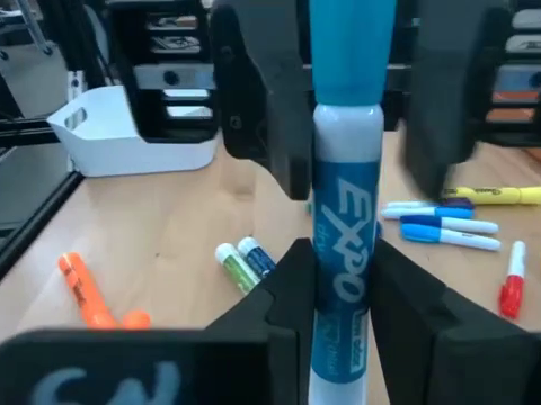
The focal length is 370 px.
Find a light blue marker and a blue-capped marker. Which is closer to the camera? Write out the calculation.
Light blue marker: at (352, 23), depth ≈ 7.2 cm
Blue-capped marker: at (417, 232), depth ≈ 34.5 cm
Comparison: 7.2 < 34.5
Answer: light blue marker
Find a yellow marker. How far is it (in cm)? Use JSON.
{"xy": [481, 196], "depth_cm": 37.8}
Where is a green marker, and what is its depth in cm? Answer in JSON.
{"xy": [229, 258], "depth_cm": 32.5}
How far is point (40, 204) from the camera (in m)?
0.436
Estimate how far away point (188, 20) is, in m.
0.140
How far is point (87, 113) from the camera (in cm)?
53.2
